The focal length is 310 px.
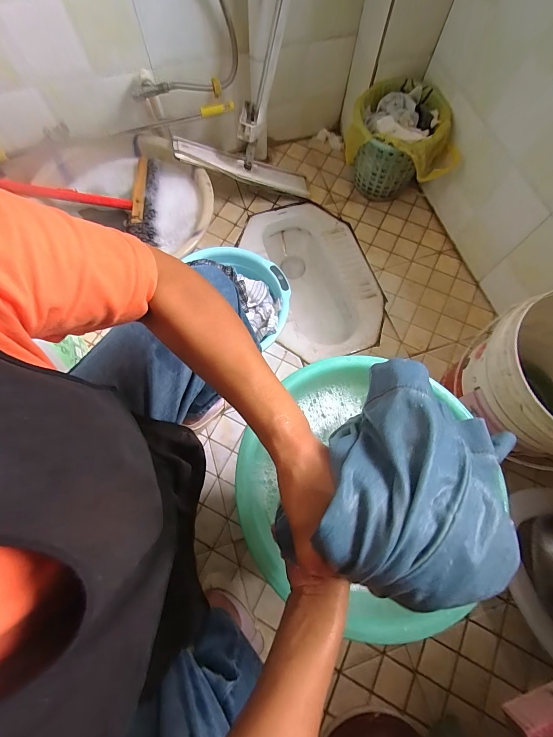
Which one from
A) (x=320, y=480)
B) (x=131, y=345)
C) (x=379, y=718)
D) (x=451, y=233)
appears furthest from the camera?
(x=451, y=233)

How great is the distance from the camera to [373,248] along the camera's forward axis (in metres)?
1.055

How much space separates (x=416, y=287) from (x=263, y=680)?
100.3 cm

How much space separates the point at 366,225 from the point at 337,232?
9.8 cm

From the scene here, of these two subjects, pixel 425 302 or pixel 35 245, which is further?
pixel 425 302

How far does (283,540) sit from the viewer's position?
1.100 ft

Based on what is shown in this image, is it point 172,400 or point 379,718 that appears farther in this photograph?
point 379,718

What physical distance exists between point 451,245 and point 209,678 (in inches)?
48.13

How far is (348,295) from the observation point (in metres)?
1.018

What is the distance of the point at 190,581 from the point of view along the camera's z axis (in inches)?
18.29

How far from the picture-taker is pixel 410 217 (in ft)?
3.533

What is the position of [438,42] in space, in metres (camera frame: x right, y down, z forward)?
(0.484, -0.975, 0.939)

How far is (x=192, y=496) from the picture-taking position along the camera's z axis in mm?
610

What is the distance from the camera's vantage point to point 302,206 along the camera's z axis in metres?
1.028

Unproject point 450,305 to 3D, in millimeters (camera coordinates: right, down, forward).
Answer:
(536, -194, 965)

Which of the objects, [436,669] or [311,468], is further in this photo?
[436,669]

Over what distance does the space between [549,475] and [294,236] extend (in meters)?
1.007

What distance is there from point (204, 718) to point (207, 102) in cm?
128.2

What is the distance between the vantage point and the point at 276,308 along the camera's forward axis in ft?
2.683

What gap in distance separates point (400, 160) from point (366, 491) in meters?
0.994

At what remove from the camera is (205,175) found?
915 millimetres

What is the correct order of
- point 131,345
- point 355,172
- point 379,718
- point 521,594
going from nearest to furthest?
point 131,345
point 379,718
point 521,594
point 355,172

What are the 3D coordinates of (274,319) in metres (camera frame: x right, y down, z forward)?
(-0.006, -0.121, 0.780)
